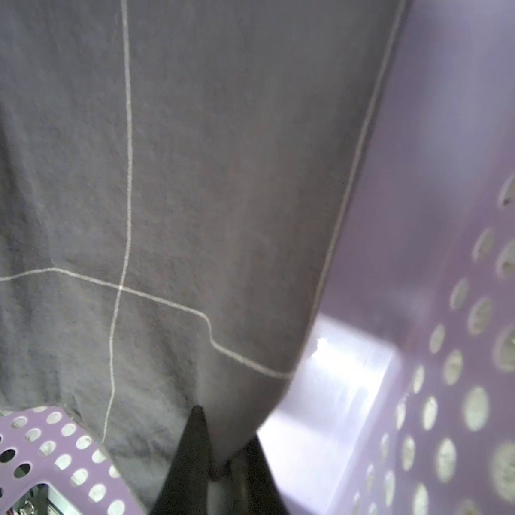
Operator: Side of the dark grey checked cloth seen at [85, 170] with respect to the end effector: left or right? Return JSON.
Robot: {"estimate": "left"}
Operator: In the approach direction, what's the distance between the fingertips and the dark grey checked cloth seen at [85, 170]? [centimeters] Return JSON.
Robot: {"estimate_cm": 2.7}
